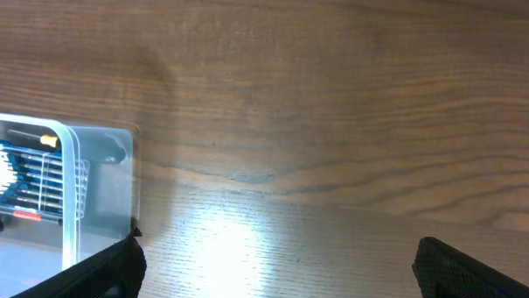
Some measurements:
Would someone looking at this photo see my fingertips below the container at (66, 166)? Yes
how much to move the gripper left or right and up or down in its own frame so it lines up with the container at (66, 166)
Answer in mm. Left 167 millimeters, down 28 millimeters
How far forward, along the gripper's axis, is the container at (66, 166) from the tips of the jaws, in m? Approx. 0.126 meters
